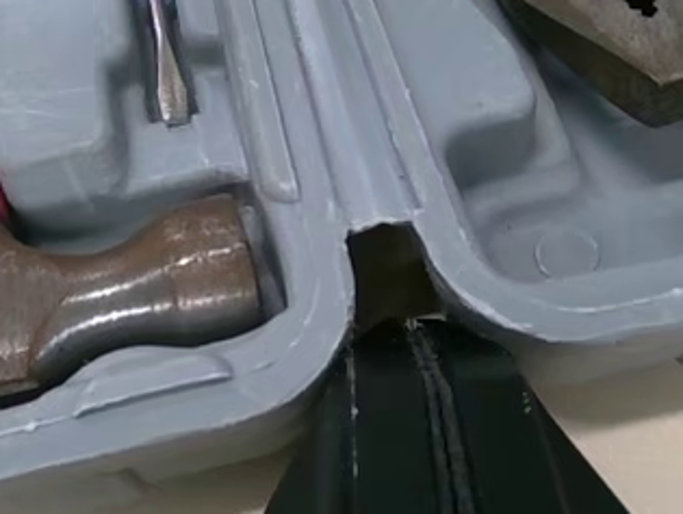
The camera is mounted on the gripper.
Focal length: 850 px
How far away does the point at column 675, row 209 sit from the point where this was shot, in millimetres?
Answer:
108 millimetres
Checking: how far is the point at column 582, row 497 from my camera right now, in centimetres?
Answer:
6.6 centimetres
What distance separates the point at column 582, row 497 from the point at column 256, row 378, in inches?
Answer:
1.2 inches
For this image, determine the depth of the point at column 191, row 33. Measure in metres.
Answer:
0.109 metres
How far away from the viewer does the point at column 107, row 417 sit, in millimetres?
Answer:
79 millimetres
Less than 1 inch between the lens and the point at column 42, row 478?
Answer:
No
